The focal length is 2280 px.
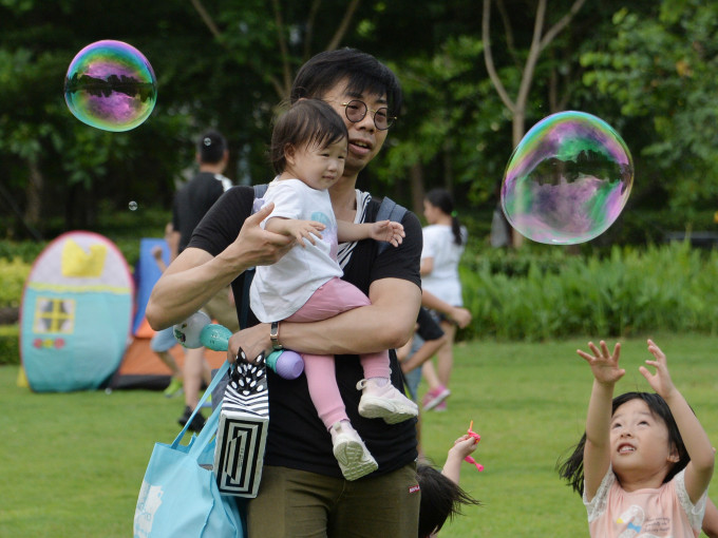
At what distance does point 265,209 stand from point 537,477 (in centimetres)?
852

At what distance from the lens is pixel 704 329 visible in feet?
95.1

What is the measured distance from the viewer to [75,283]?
21812mm

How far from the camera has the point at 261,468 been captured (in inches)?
203

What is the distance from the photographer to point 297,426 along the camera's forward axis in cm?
527

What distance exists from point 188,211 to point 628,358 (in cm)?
961

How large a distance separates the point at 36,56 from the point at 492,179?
1167 cm

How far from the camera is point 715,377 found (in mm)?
21703

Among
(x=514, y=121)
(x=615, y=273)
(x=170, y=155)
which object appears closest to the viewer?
(x=615, y=273)

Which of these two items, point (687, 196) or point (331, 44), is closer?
point (331, 44)

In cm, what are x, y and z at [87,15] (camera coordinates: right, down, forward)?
(-567, -530, 4747)

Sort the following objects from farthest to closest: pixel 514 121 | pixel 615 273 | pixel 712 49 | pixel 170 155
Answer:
pixel 170 155 > pixel 514 121 > pixel 712 49 > pixel 615 273

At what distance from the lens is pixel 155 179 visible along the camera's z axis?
59.7m

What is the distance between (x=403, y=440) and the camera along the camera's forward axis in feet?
18.1

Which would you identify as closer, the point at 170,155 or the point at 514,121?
the point at 514,121

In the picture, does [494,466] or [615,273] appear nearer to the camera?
[494,466]

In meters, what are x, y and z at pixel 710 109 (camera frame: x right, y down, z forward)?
(5.57, -2.54, 36.09)

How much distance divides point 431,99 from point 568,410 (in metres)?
30.8

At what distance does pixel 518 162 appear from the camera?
8.64 meters

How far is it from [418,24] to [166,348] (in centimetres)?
2958

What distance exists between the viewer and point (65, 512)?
11.9 meters

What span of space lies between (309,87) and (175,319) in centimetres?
94

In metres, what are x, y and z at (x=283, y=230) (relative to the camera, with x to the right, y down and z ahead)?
(-0.17, -0.09, 5.11)
